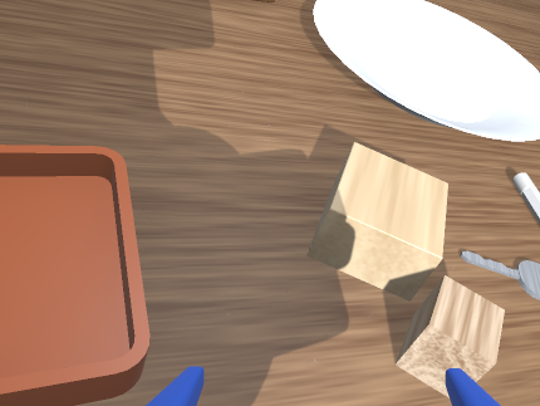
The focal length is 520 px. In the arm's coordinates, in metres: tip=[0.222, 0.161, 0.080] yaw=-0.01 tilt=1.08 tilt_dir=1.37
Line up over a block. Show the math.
Block: pixel (451, 336)
Where the gripper would land if lowered straight down: below the image
Error right in the image ≈ 0.055 m
Error up in the image ≈ 0.036 m
Image right, in the arm's axes = (cos(yaw), sin(yaw)) = (cos(-0.01), sin(-0.01)) = (1.000, -0.010)
Image up, in the arm's axes = (-sin(yaw), cos(yaw)) = (0.010, 1.000)
Move = error right × image right + error up × image up = 0.055 × (1.000, -0.010) + 0.036 × (0.010, 1.000) = (0.055, 0.035) m
New position = tip + move = (0.222, 0.161) + (0.055, 0.035) = (0.277, 0.196) m
Distance to move = √(0.055² + 0.035²) = 0.065 m
Lined up before the move (within 0.02 m)? 0.065 ≥ 0.02, so no
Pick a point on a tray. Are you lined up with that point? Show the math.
Tray: pixel (25, 282)
Where the gripper would land if lowered straight down: below the image
Error right in the image ≈ -0.087 m
Error up in the image ≈ 0.042 m
Image right, in the arm's axes = (cos(yaw), sin(yaw)) = (cos(-0.01), sin(-0.01)) = (1.000, -0.010)
Image up, in the arm's axes = (-sin(yaw), cos(yaw)) = (0.010, 1.000)
Move = error right × image right + error up × image up = -0.087 × (1.000, -0.010) + 0.042 × (0.010, 1.000) = (-0.087, 0.043) m
New position = tip + move = (0.222, 0.161) + (-0.087, 0.043) = (0.135, 0.204) m
Distance to move = √((-0.087)² + 0.043²) = 0.097 m
Lined up (within 0.02 m)? 0.097 ≥ 0.02, so no
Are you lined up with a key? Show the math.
Key: pixel (525, 275)
Where the gripper would land if lowered straight down: below the image
Error right in the image ≈ 0.123 m
Error up in the image ≈ 0.098 m
Image right, in the arm's axes = (cos(yaw), sin(yaw)) = (cos(-0.01), sin(-0.01)) = (1.000, -0.010)
Image up, in the arm's axes = (-sin(yaw), cos(yaw)) = (0.010, 1.000)
Move = error right × image right + error up × image up = 0.123 × (1.000, -0.010) + 0.098 × (0.010, 1.000) = (0.124, 0.097) m
New position = tip + move = (0.222, 0.161) + (0.124, 0.097) = (0.346, 0.258) m
Distance to move = √(0.124² + 0.097²) = 0.157 m
Lined up (within 0.02 m)? 0.157 ≥ 0.02, so no
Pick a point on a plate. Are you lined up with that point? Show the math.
Plate: pixel (437, 64)
Where the gripper would land if lowered straight down: below the image
Error right in the image ≈ 0.112 m
Error up in the image ≈ 0.301 m
Image right, in the arm's axes = (cos(yaw), sin(yaw)) = (cos(-0.01), sin(-0.01)) = (1.000, -0.010)
Image up, in the arm's axes = (-sin(yaw), cos(yaw)) = (0.010, 1.000)
Move = error right × image right + error up × image up = 0.112 × (1.000, -0.010) + 0.301 × (0.010, 1.000) = (0.115, 0.300) m
New position = tip + move = (0.222, 0.161) + (0.115, 0.300) = (0.337, 0.461) m
Distance to move = √(0.115² + 0.300²) = 0.321 m
Lined up (within 0.02 m)? 0.321 ≥ 0.02, so no
